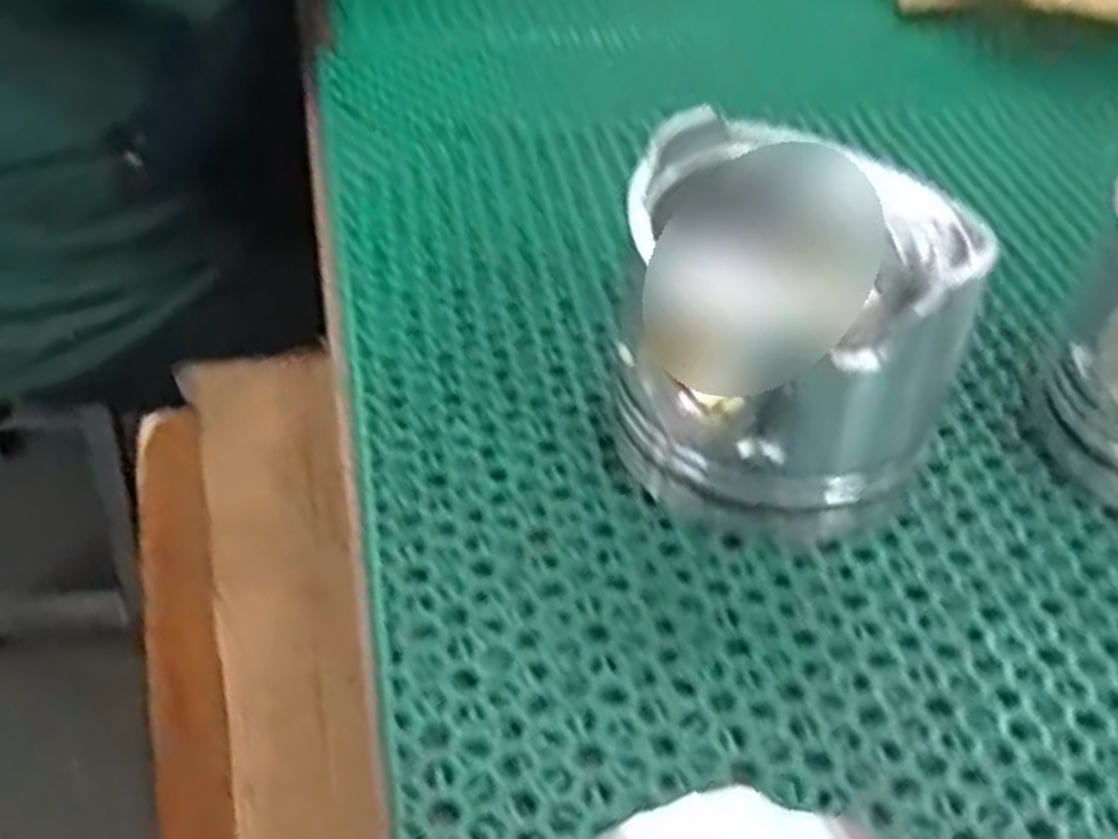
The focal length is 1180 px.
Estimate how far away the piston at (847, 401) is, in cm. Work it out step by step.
Endpoints: (839, 144), (706, 524)
Actual size ≈ 13.5 cm
Size in pixels = √((839 - 706)² + (524 - 144)²) = 403 px
Distance from the camera = focal length × actual size / size in pixels = 1180 × 13.5 / 403 = 39.5 cm
